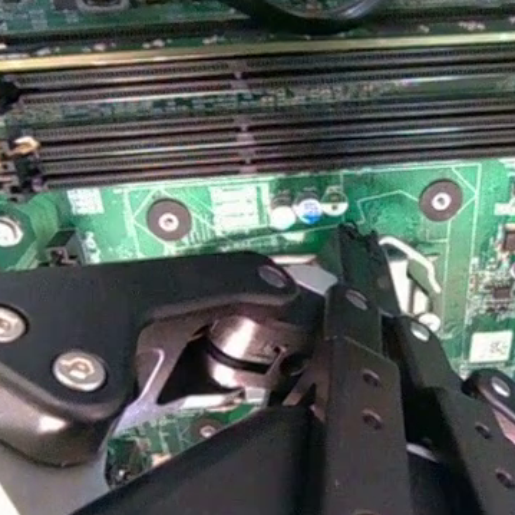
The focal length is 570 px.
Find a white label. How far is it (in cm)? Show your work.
Location: (491, 347)
Endpoints: (471, 348), (512, 345)
Span in pixels = √((512 − 471)² + (348 − 345)²) = 41 px
Physical span ≈ 1.4 cm
Distance = focal length × physical span ÷ span in pixels = 570 × 1.4 ÷ 41 = 19.5 cm
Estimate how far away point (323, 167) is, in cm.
14.7
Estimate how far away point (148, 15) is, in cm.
12.9
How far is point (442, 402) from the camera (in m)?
0.10
